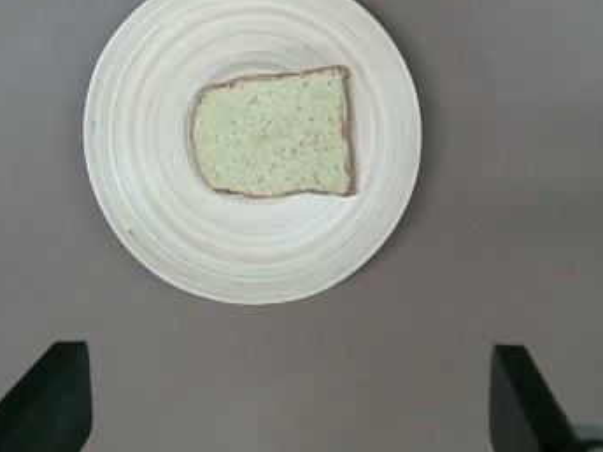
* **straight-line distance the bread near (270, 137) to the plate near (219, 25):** 0.111 metres
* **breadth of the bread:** 0.143 metres
